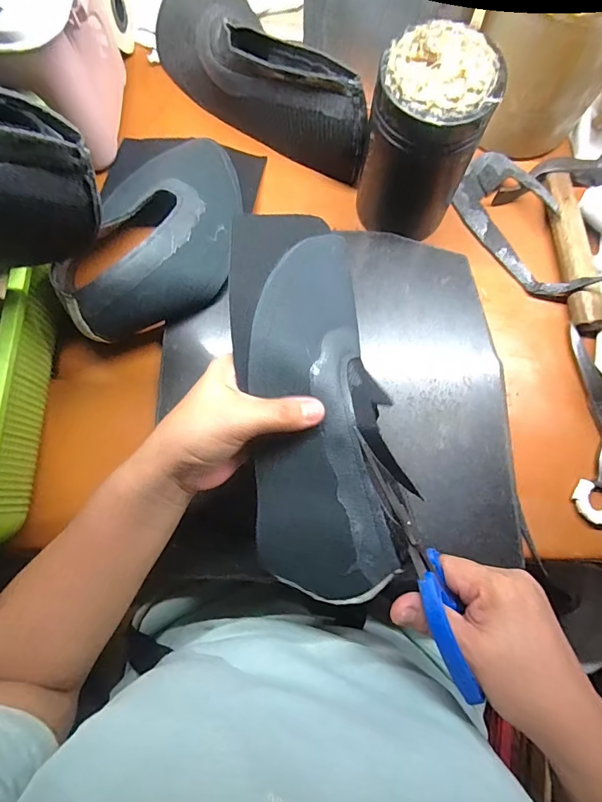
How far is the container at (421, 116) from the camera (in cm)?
36.1
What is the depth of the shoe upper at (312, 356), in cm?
29.4
